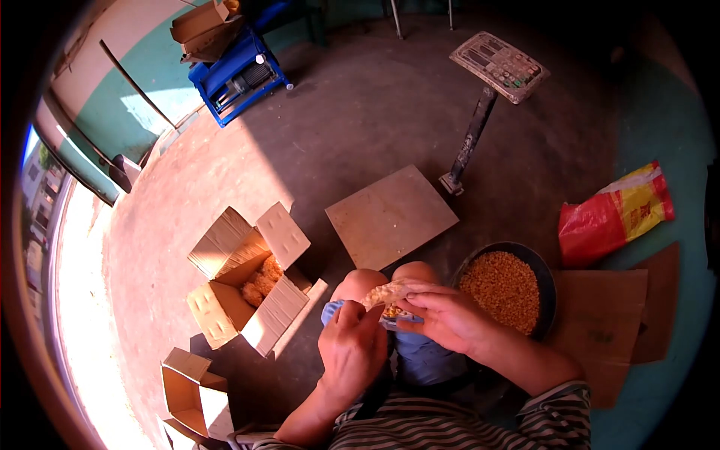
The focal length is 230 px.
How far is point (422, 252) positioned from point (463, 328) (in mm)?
684

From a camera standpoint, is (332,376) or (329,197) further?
(329,197)

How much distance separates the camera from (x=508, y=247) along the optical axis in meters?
0.57

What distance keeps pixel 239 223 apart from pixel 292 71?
1.67 m

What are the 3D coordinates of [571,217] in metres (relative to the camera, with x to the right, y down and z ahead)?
(0.987, -0.003, 0.831)

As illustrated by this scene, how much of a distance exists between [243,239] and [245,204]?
416 mm

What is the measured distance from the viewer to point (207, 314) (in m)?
0.58

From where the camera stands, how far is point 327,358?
251mm

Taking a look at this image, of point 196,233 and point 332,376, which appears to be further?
point 196,233

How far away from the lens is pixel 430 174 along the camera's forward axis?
107.4 centimetres

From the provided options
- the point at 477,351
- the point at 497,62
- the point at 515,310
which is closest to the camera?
the point at 477,351

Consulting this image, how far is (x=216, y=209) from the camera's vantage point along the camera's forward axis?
1.08m

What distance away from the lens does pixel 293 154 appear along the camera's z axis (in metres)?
1.17

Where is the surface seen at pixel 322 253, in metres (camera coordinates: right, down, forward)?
(-0.209, 0.144, 0.943)

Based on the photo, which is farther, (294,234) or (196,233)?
(196,233)

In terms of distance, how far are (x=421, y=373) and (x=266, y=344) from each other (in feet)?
1.49

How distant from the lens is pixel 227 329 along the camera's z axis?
579mm

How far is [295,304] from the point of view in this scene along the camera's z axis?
23.65 inches

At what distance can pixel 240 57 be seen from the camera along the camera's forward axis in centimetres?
107.0

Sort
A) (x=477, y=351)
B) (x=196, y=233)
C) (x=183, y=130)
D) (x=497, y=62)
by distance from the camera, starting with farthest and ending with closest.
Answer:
(x=183, y=130)
(x=196, y=233)
(x=497, y=62)
(x=477, y=351)

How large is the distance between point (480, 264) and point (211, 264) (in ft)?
2.82

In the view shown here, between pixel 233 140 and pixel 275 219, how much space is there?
3.302 ft

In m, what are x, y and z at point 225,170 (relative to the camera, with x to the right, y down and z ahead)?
(-0.894, -0.294, 1.180)
